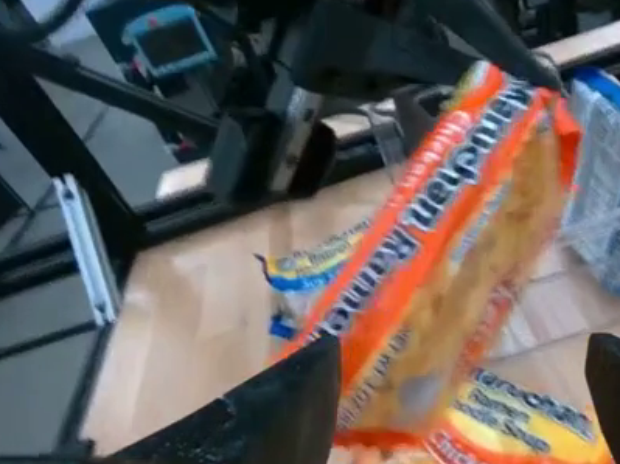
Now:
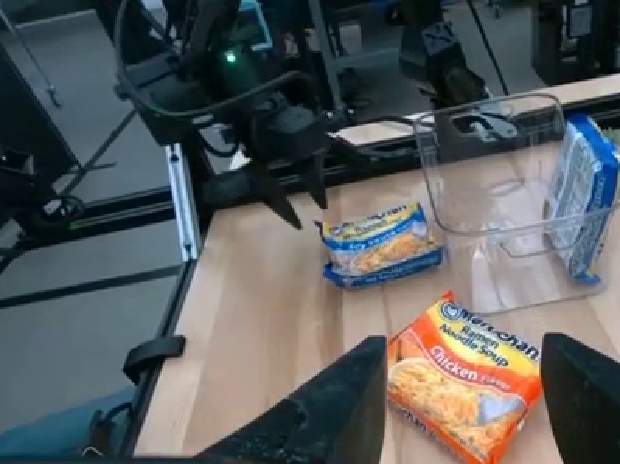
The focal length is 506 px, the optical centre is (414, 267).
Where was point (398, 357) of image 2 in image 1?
[383, 454]
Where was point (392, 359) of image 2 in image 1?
[373, 453]
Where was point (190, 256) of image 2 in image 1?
[105, 318]
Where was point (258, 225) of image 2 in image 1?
[191, 265]
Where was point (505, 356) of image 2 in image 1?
[543, 434]
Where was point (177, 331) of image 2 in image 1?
[87, 426]
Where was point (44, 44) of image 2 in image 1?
out of view
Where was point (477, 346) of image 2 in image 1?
[498, 422]
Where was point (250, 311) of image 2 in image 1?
[181, 389]
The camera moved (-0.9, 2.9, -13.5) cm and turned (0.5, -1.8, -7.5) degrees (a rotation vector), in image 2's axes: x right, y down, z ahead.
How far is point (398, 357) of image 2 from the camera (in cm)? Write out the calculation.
Same point in image 1: (383, 454)
Lens distortion: small
Without the rotation = (383, 454) rotated by (-0.5, 1.8, 7.5) degrees = (374, 454)
Shift in y = 454 - 357 = 97 px
Pixels from centre = 454 - 267 = 187 px
Depth = (focal length * move down - pixels from centre * move ahead) / shift = (506 * 2.9 - 187 * (-13.5)) / 97 = (1467.4 - (-2524.5)) / 97 = 3991.9 / 97 = 41.2 cm
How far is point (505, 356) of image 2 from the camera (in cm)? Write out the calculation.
Same point in image 1: (543, 434)
Lens distortion: small
Without the rotation = (543, 434) rotated by (-0.5, 1.8, 7.5) degrees = (537, 457)
Shift in y = 457 - 356 = 101 px
Pixels from centre = 457 - 267 = 190 px
Depth = (focal length * move down - pixels from centre * move ahead) / shift = (506 * 2.9 - 190 * (-13.5)) / 101 = (1467.4 - (-2565)) / 101 = 4032.4 / 101 = 39.9 cm
